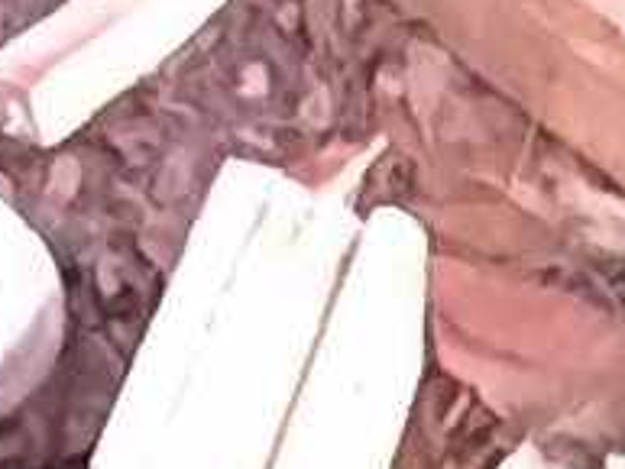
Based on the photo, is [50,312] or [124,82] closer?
[50,312]

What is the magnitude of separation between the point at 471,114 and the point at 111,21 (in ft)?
0.467

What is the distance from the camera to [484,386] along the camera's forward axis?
710 millimetres

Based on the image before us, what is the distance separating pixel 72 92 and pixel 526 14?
0.571 feet

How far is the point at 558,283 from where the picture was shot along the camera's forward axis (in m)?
0.729

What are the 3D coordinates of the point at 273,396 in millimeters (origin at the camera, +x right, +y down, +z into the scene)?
(-12, 49, 622)

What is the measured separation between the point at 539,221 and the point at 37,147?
0.621 feet

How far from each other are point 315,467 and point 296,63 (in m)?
0.228

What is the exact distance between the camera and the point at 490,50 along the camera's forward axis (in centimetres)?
78.5

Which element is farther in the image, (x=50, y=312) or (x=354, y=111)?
(x=354, y=111)

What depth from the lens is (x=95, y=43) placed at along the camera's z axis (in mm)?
786

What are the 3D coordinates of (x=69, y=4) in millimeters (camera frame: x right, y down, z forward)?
(-92, -87, 788)

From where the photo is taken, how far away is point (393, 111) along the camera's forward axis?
0.784 metres

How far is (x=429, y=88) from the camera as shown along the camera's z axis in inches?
31.22

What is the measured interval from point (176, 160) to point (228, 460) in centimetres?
19.9

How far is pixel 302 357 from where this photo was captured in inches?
24.91

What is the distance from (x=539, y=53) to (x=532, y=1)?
0.023 meters

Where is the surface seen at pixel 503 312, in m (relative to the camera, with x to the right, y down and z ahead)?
(0.068, 0.028, 0.724)

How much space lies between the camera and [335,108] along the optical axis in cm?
78.7

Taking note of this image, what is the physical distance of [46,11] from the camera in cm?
81.4
